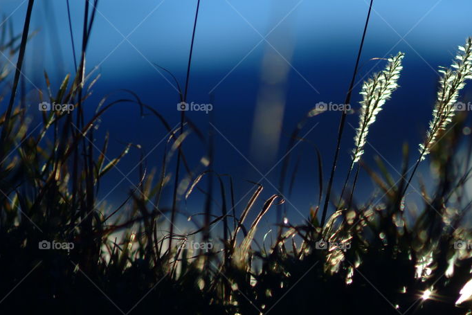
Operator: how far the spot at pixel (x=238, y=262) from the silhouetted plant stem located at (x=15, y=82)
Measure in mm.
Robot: 147 millimetres
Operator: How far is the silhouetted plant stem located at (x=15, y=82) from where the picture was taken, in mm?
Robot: 415 millimetres
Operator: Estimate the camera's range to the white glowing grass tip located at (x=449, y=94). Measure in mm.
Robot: 390 millimetres
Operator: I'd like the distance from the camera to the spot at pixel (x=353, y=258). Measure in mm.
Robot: 385 millimetres
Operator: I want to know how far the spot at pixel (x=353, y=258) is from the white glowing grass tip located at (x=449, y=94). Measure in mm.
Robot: 91 millimetres
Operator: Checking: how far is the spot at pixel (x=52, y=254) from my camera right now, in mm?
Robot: 386 millimetres
